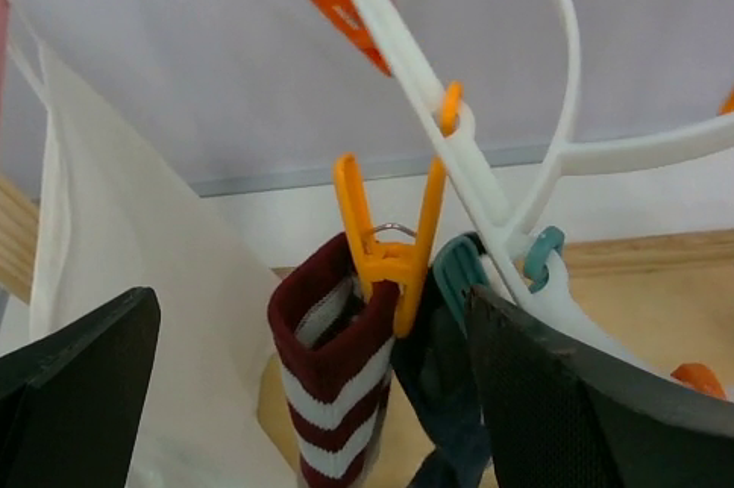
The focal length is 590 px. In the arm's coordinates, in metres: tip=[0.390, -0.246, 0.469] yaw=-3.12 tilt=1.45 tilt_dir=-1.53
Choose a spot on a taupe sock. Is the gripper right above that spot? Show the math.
Taupe sock: at (332, 362)
Spot straight below the gripper: (313, 320)
Offset right in the image: about 0.006 m
Offset up in the image: about -0.013 m
Image right, in the arm's axes = (cos(yaw), sin(yaw)) = (cos(-3.12), sin(-3.12)) = (-1.000, -0.022)
Image up, in the arm's axes = (-sin(yaw), cos(yaw)) = (0.022, -1.000)
Move = offset right * image right + offset up * image up = 0.006 * (-1.000, -0.022) + (-0.013) * (0.022, -1.000) = (-0.006, 0.013) m
Goal = tip + move = (0.390, -0.246) + (-0.006, 0.013) = (0.384, -0.233) m
Distance to move = sqrt((-0.006)^2 + 0.013^2) = 0.014 m
Lined up (within 0.02 m)? 0.014 < 0.02, so yes
